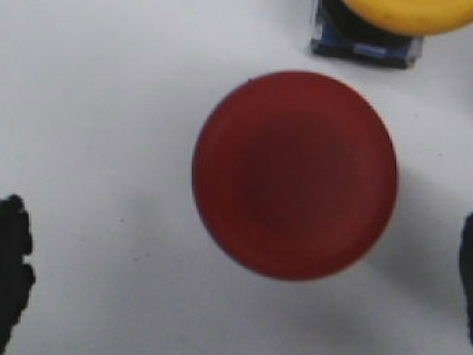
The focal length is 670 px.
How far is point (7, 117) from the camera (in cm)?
20.0
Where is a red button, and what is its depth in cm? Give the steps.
Position in the image: (295, 166)
Opposite edges: (295, 71), (295, 278)
Size in pixels = 278 - 71 = 207 px
True size ≈ 3.8 cm
Distance from the camera = focal length · true size / size in pixels = 670 · 3.8 / 207 = 12.3 cm
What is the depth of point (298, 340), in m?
0.194
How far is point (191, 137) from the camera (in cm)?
19.9
